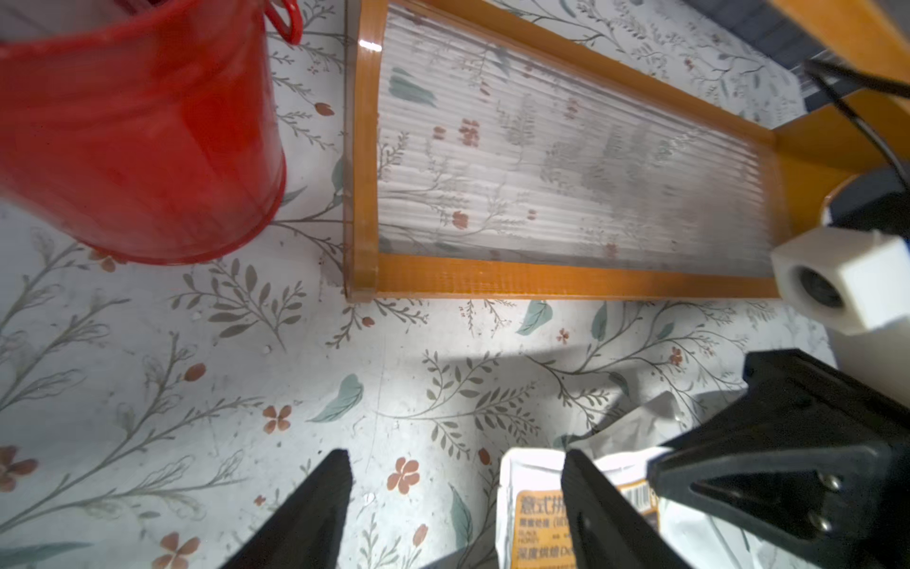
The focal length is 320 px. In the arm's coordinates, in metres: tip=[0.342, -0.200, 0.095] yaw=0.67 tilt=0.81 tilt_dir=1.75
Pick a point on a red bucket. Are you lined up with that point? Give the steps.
Red bucket: at (143, 157)
Where the gripper would land if lowered vertically: (385, 420)
Error right in the image ≈ -0.083 m
Error up in the image ≈ 0.074 m
Image right, in the arm's axes = (cos(yaw), sin(yaw)) = (cos(0.67), sin(0.67)) = (0.784, 0.621)
Image up, in the arm's axes = (-sin(yaw), cos(yaw)) = (-0.621, 0.784)
Move = error right * image right + error up * image up = -0.083 * (0.784, 0.621) + 0.074 * (-0.621, 0.784) = (-0.111, 0.006) m
Goal = tip + move = (0.342, -0.200) + (-0.111, 0.006) = (0.231, -0.194) m
Length of the move = sqrt((-0.111)^2 + 0.006^2) = 0.111 m
Lined up (within 0.02 m)? 0.111 >= 0.02, so no
